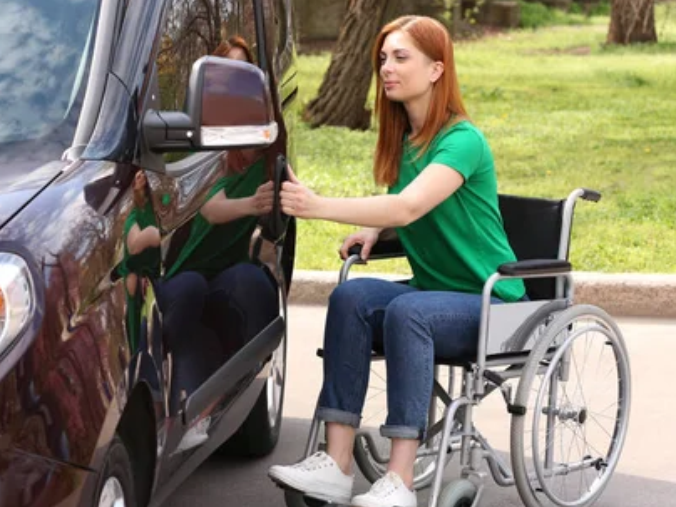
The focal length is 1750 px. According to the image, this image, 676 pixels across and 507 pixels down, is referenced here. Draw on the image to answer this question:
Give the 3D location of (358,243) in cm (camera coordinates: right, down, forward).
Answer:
(7, -3, 551)

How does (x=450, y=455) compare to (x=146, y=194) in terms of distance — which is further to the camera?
(x=450, y=455)

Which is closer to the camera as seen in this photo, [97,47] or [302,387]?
[97,47]

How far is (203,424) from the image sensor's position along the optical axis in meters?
4.55

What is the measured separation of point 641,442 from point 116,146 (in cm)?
309

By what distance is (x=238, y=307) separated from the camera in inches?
195

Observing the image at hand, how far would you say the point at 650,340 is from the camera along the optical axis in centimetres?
801

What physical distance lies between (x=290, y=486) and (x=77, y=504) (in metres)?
1.66

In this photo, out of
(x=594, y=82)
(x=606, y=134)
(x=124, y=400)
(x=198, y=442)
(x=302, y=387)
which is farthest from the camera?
(x=594, y=82)

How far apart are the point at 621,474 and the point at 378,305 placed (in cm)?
135

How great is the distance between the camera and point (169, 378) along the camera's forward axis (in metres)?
4.12

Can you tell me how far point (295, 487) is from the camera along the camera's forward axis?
4937 millimetres

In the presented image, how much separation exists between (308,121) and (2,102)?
1192cm

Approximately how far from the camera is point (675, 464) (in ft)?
19.9

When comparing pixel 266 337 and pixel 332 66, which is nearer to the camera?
pixel 266 337

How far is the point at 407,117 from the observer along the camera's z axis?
17.4 ft

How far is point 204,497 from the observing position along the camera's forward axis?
5637mm

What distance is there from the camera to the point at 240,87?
413cm

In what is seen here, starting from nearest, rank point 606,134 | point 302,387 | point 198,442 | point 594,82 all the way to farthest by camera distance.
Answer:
point 198,442, point 302,387, point 606,134, point 594,82

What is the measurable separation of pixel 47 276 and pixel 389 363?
5.86 feet

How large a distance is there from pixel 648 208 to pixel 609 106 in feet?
22.2

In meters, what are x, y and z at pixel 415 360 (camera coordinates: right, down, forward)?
(0.22, 0.30, 4.90)

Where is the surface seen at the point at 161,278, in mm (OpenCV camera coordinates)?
(-409, 58, 4070)
